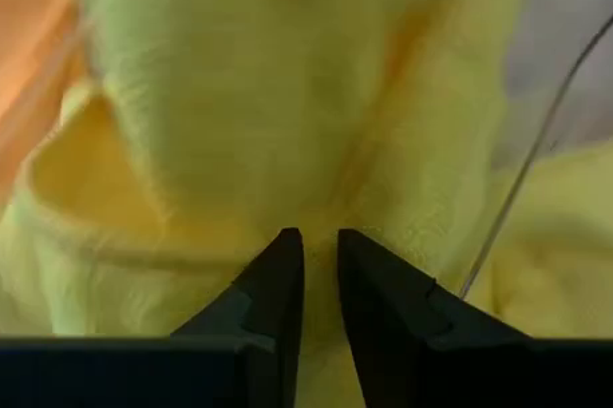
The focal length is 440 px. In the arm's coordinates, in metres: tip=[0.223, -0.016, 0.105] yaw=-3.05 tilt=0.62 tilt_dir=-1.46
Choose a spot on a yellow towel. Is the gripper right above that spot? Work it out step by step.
Yellow towel: at (293, 107)
Where the gripper would land: (320, 247)
Gap right in the image ≈ -0.006 m
Gap up in the image ≈ 0.040 m
Image right, in the arm's axes = (cos(yaw), sin(yaw)) = (cos(-3.05), sin(-3.05)) = (-0.996, -0.091)
Image up, in the arm's axes = (-sin(yaw), cos(yaw)) = (0.091, -0.996)
Move = gap right · image right + gap up · image up = -0.006 · (-0.996, -0.091) + 0.040 · (0.091, -0.996) = (0.010, -0.039) m
Goal = tip + move = (0.223, -0.016) + (0.010, -0.039) = (0.233, -0.055) m
Distance to move = √(0.010² + (-0.039)²) = 0.040 m
Lined up (within 0.02 m)? 0.040 ≥ 0.02, so no
